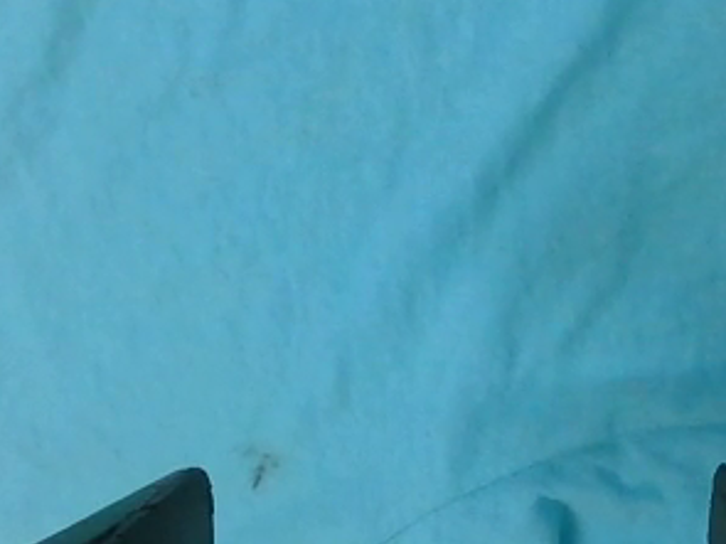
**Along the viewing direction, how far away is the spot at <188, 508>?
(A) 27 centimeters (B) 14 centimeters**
(B)

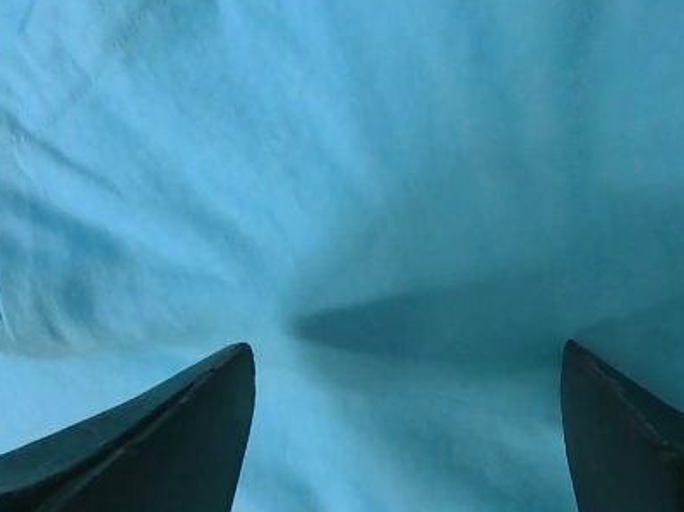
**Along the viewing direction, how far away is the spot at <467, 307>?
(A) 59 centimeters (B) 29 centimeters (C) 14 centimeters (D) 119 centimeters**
(C)

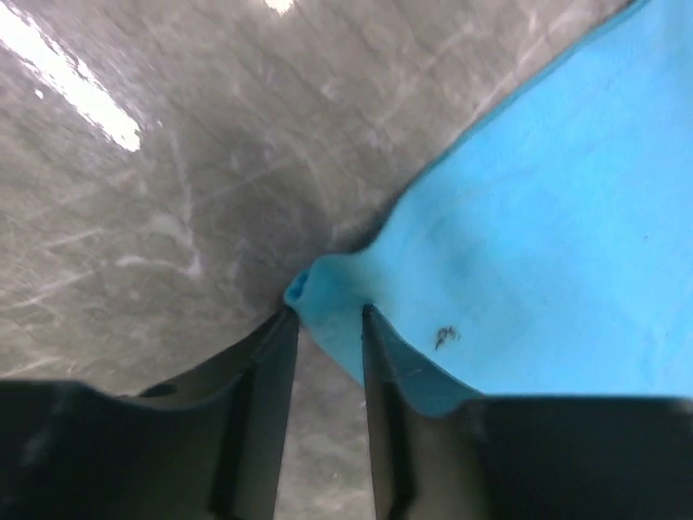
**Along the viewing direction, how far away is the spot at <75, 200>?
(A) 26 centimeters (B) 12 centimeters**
(B)

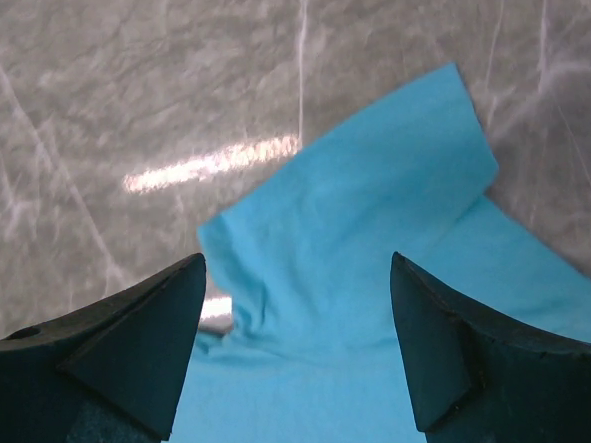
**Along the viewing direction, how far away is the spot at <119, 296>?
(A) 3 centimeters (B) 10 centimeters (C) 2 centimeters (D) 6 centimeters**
(B)

